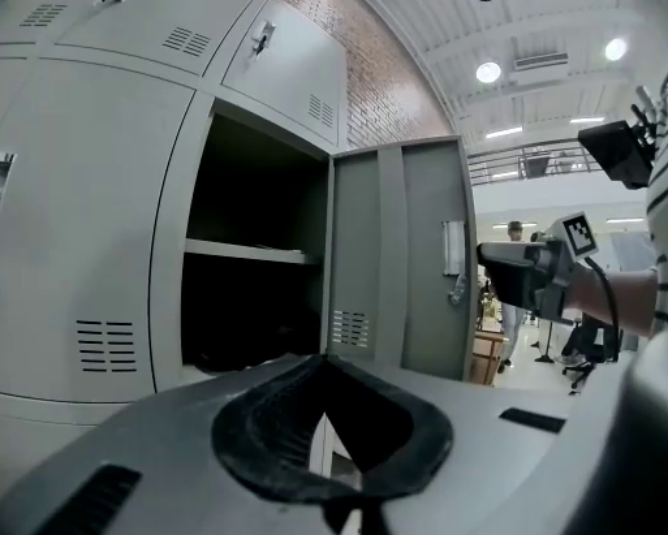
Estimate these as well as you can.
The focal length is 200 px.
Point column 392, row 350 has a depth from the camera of 0.31 m.
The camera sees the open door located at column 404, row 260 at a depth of 0.31 m.
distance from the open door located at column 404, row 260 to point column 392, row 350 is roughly 0.15 m
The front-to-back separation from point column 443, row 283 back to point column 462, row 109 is 2.77 m.
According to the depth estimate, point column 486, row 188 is 3.62 m from the camera.
